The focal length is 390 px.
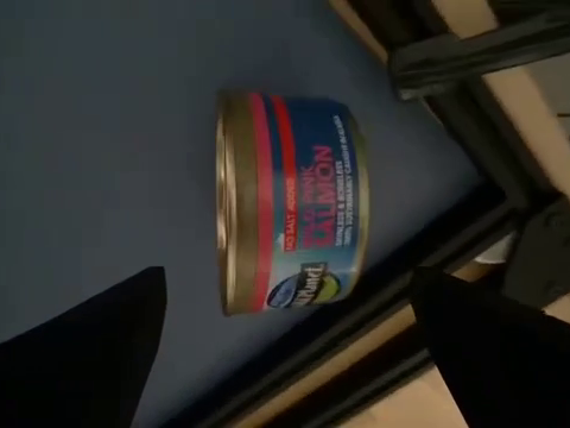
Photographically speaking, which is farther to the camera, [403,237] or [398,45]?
[403,237]

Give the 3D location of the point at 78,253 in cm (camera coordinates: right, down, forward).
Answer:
(-11.2, 2.2, 20.2)

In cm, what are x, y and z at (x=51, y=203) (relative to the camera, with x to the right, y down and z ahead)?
(-11.8, -0.5, 18.7)

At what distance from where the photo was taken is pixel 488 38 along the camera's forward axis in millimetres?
156

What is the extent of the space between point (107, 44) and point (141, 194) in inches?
2.74

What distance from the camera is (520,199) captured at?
19.6 centimetres

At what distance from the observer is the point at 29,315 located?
0.217m

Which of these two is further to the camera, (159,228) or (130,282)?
(159,228)

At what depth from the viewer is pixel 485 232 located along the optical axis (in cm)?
20.6

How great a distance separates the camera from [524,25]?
0.155 m

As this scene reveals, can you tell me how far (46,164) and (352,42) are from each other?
152mm

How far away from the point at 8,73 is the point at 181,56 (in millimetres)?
75

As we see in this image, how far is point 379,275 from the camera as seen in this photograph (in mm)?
224

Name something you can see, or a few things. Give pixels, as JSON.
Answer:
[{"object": "salmon tin", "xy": [287, 203]}]

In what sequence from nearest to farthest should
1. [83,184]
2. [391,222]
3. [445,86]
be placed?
[445,86]
[83,184]
[391,222]

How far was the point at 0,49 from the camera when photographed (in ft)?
0.501

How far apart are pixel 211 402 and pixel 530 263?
20.8 cm

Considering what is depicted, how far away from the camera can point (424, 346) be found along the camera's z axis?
24.2 centimetres
